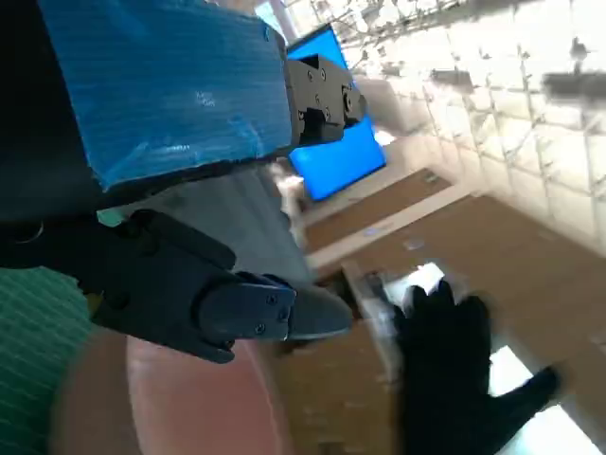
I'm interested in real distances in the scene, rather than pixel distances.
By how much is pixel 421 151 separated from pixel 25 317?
18.399 feet

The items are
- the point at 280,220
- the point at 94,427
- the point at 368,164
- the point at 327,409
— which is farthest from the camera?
the point at 327,409

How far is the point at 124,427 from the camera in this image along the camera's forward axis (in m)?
0.19

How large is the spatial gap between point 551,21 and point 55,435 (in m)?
3.73

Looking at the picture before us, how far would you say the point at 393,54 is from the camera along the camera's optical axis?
16.339 feet

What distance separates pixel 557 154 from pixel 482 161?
1004 mm

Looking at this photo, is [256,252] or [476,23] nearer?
[256,252]

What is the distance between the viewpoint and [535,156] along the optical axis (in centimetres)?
353.2

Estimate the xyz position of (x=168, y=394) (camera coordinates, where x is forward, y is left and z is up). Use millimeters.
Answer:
(329, 119, -147)

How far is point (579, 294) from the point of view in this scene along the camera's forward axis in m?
2.48

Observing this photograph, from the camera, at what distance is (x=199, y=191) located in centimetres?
116.2

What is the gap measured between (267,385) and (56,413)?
18.3 cm

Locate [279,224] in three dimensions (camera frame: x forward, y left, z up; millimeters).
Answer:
(1160, 68, 18)

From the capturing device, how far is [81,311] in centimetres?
30.5

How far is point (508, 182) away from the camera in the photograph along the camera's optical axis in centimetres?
402.6

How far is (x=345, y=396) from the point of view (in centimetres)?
254.5

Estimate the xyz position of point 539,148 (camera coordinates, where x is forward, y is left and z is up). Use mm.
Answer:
(3456, -2231, 765)

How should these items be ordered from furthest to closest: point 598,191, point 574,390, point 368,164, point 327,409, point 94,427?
point 598,191 → point 327,409 → point 574,390 → point 368,164 → point 94,427

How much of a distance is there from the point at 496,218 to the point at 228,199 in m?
3.16

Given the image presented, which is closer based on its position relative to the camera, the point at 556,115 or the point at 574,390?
the point at 574,390

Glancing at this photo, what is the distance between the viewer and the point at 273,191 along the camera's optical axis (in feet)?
4.74

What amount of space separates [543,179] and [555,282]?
4.442 ft
